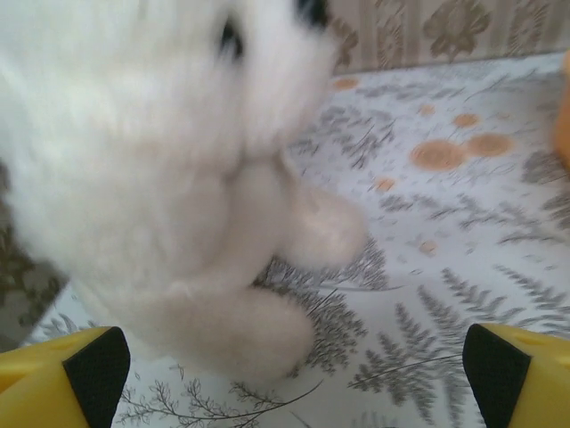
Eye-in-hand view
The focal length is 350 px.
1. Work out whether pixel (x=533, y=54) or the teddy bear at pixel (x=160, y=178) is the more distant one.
pixel (x=533, y=54)
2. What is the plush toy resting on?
The plush toy is sitting on a surface covered with a leafy plant pattern.
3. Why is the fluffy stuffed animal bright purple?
It isn't purple; it's white or cream.
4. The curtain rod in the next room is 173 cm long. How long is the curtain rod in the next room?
173 cm
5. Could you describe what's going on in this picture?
A fluffy, pale stuffed animal sits close to the camera on a light surface printed with grey fern-like sprigs and orange spots. Two yellow and dark gripper fingers reach in from the lower corners, and a patterned wall covering runs along the back. Part of something orange shows at the right edge.
